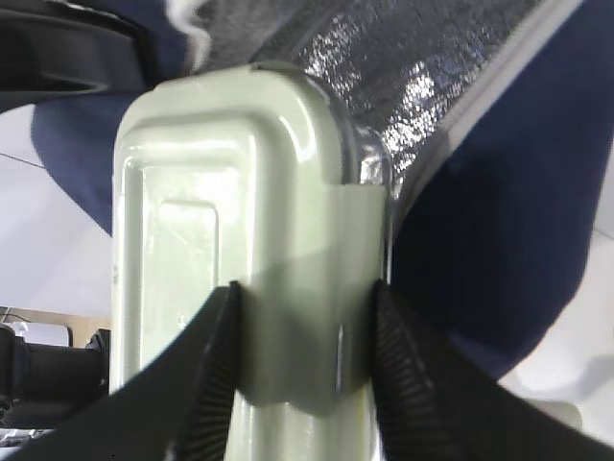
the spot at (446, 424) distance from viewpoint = 6 cm
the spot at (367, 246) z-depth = 11 cm
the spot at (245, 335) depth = 11 cm
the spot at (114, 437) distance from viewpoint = 6 cm
